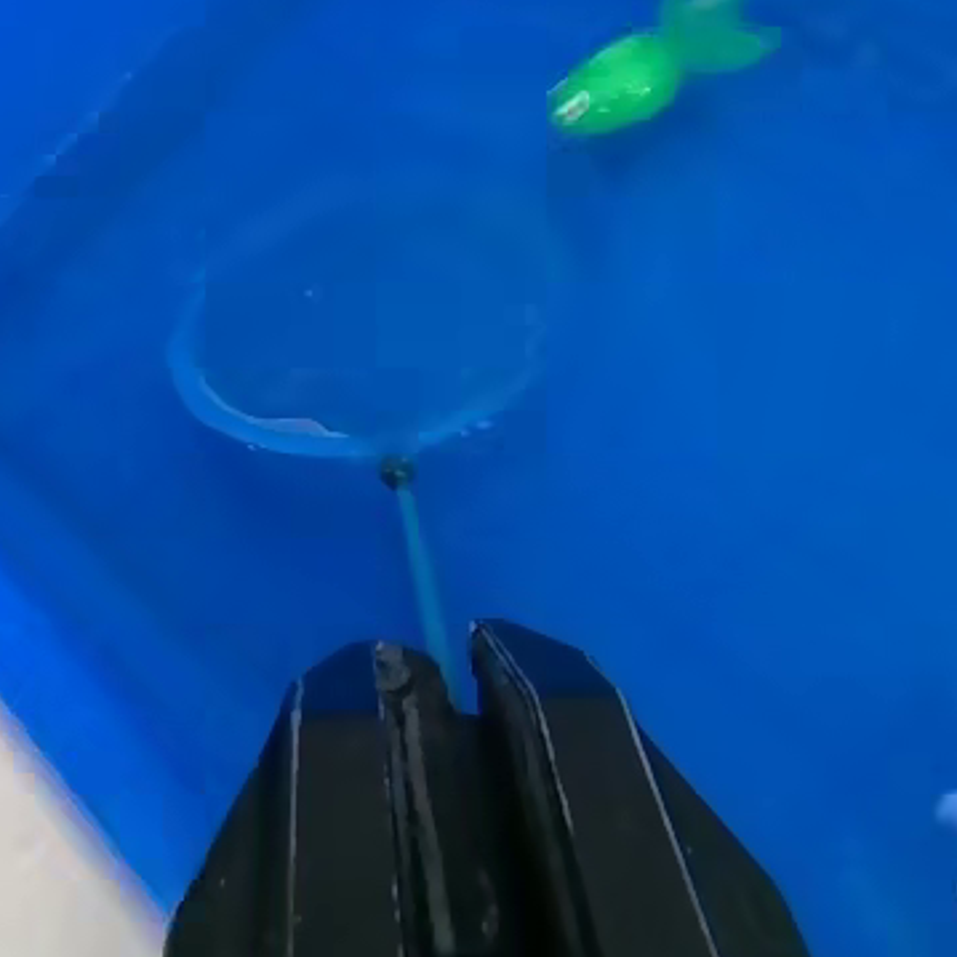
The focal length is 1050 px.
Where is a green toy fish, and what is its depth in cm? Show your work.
Location: (705, 35)
Endpoints: (560, 127), (743, 2)
Size in the image = sqrt((743 - 560)**2 + (127 - 2)**2) = 222 px
True size ~ 3.9 cm
Distance from the camera = focal length * true size / size in the image = 1050 * 3.9 / 222 = 18.4 cm
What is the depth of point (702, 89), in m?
0.177
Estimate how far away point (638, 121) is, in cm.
17.5
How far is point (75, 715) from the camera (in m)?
0.107
